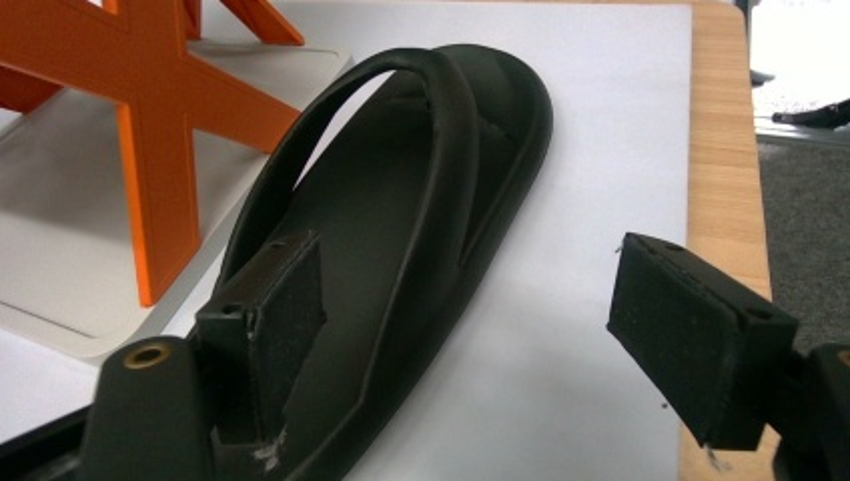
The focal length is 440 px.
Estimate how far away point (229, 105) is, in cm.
22.0
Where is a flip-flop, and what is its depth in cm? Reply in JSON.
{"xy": [405, 199], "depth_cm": 21.1}
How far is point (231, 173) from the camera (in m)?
0.26
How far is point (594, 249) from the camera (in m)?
0.20
